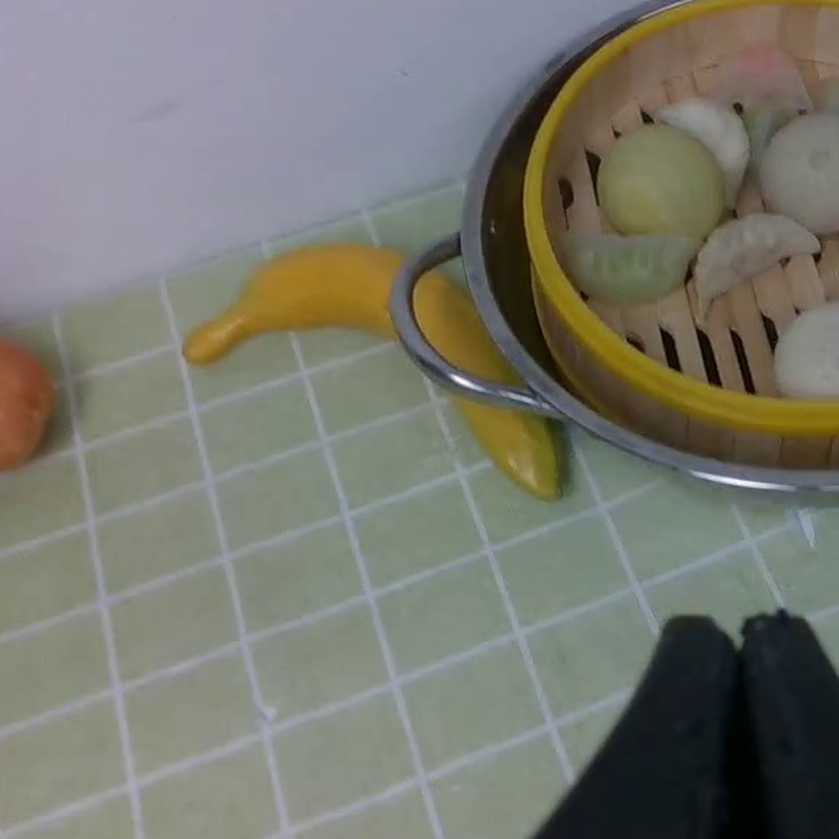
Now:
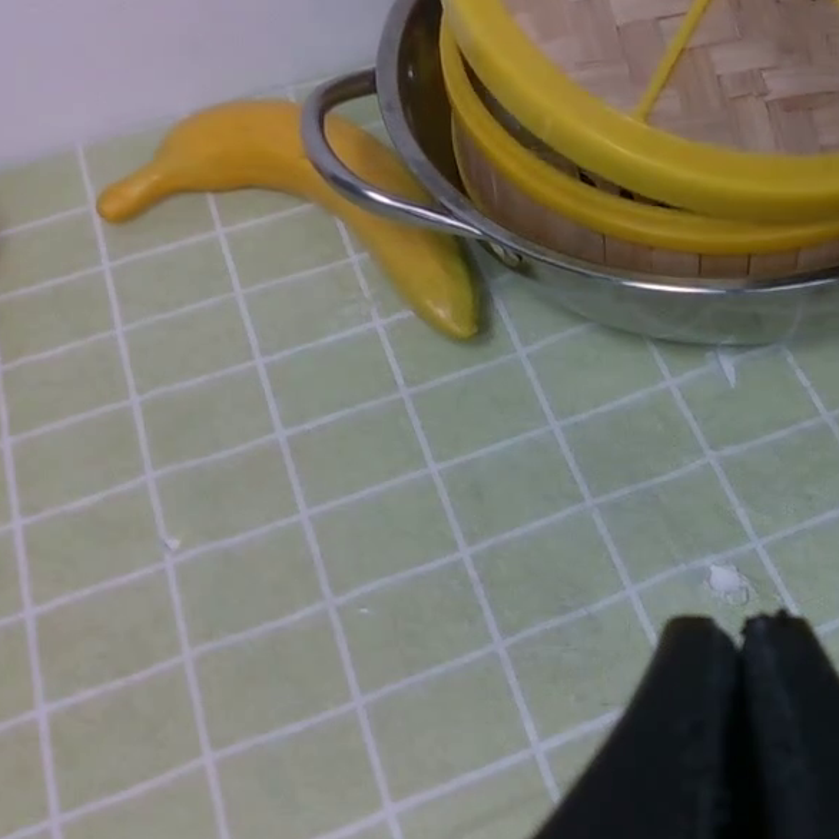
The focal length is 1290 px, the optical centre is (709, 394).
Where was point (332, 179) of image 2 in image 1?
[419, 360]
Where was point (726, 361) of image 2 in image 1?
[806, 518]
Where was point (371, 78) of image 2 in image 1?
[457, 244]
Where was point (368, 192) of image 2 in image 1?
[453, 376]
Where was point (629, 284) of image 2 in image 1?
[712, 477]
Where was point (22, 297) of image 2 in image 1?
[113, 442]
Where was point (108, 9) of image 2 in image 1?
[192, 152]
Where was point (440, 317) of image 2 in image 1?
[523, 477]
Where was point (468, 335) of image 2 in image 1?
[551, 495]
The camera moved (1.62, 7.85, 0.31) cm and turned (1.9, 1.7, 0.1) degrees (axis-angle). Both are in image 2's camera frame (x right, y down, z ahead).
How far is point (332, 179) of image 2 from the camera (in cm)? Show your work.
Match in image 1: (419, 360)
Lens distortion: small
With the camera's turn undone = (419, 360) rotated by (-1.9, -1.7, -0.1) degrees = (379, 403)
Shift in y = 403 - 179 = 224 px
Pixels from centre = 403 - 394 = 9 px
Depth = (focal length * move down - pixels from centre * move ahead) / shift = (1290 * 7.85 - 9 * 0.31) / 224 = (10126.5 - 2.79) / 224 = 10123.71 / 224 = 45.2 cm
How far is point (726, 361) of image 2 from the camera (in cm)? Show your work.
Match in image 1: (806, 518)
Lens distortion: small
With the camera's turn undone = (806, 518) rotated by (-1.9, -1.7, -0.1) degrees = (768, 561)
Shift in y = 561 - 361 = 200 px
Pixels from centre = 561 - 394 = 167 px
Depth = (focal length * move down - pixels from centre * move ahead) / shift = (1290 * 7.85 - 167 * 0.31) / 200 = (10126.5 - 51.77) / 200 = 10074.73 / 200 = 50.4 cm
